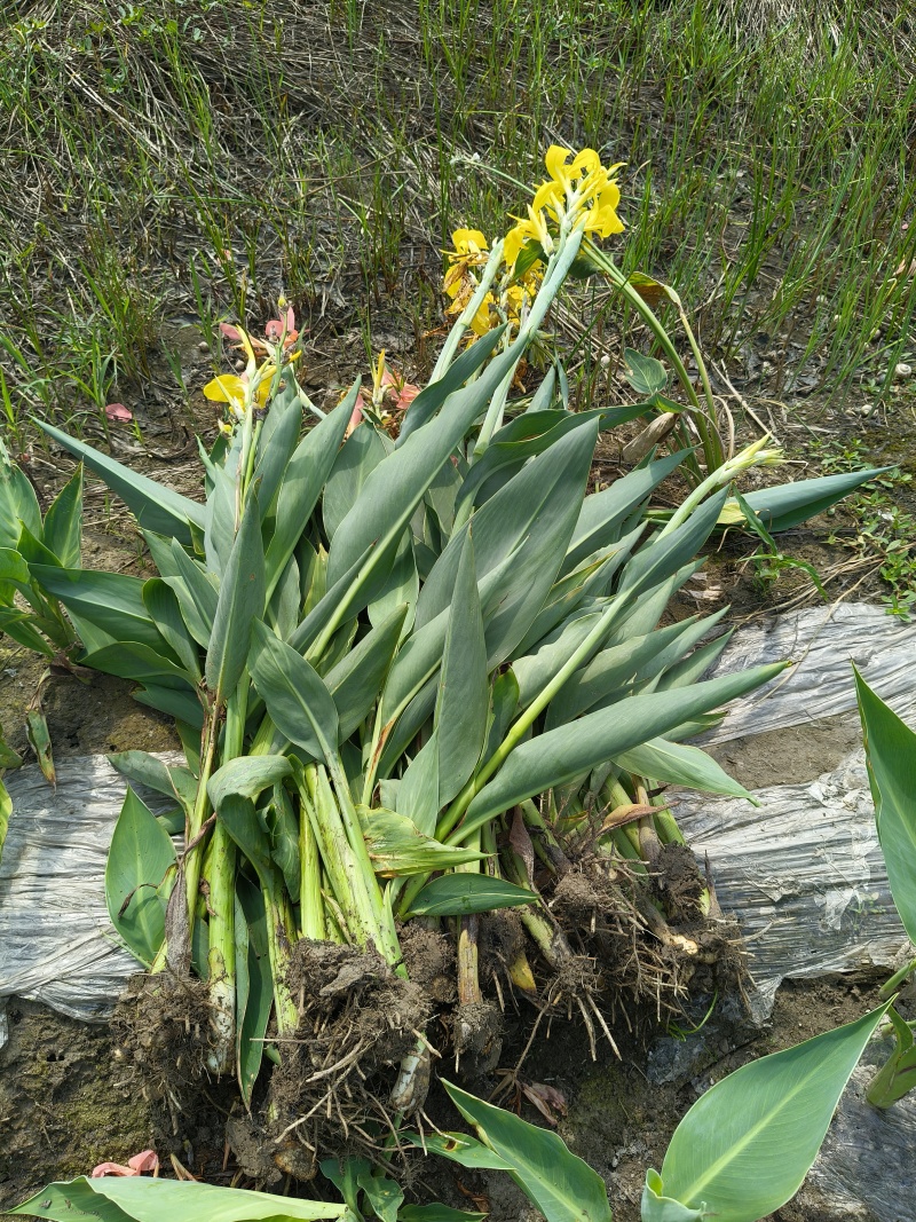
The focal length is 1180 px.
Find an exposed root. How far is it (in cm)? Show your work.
Location: (332, 1059)
Opposite edges: (269, 1180), (381, 960)
Size in pixels = √((381 − 269)² + (1180 − 960)²) = 247 px
Actual size ≈ 19.4 cm
Depth = focal length × actual size ÷ size in pixels = 1180 × 19.4 ÷ 247 = 92.7 cm
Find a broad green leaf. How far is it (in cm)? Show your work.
Location: (602, 739)
Opposite edges: (458, 828), (781, 662)
Size in pixels = √((781 − 458)² + (828 − 662)²) = 363 px
Actual size ≈ 31.2 cm
Depth = focal length × actual size ÷ size in pixels = 1180 × 31.2 ÷ 363 = 101.4 cm
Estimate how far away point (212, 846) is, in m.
1.05
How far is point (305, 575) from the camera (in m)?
1.27
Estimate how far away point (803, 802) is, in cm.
131.9
